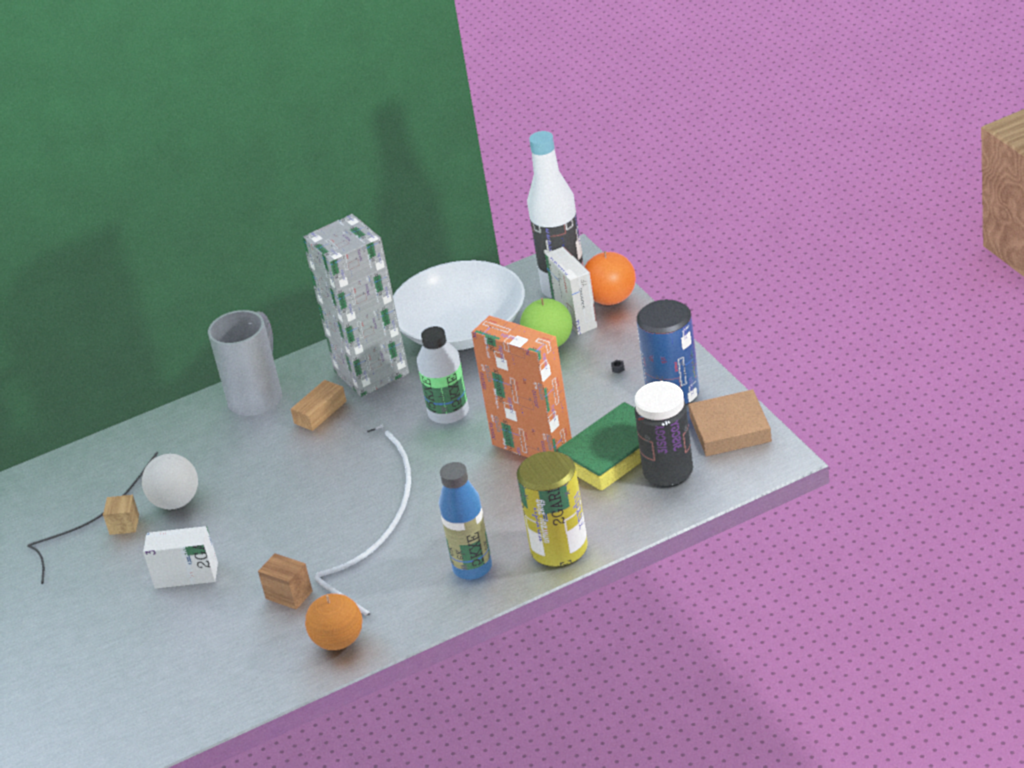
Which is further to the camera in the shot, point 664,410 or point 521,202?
point 521,202

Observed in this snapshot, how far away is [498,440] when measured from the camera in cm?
275.4

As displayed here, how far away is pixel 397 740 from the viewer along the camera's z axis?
3332 mm

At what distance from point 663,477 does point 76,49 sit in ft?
3.29

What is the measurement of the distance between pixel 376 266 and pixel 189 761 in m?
0.68

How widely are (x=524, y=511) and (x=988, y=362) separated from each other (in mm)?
1511

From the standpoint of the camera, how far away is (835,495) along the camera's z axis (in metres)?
3.62

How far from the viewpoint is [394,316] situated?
2846 millimetres

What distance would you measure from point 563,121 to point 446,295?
5.517ft

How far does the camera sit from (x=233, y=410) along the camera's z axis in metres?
2.89

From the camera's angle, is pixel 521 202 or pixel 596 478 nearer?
pixel 596 478

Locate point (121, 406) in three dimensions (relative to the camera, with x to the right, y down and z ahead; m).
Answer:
(-0.572, 0.033, 3.338)

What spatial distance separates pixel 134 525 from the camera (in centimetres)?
273.0

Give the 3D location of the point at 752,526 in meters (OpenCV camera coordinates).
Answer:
(0.379, 0.224, 3.589)

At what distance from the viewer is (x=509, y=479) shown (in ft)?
8.90

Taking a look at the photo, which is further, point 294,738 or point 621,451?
point 294,738

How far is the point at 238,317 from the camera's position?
9.416 feet
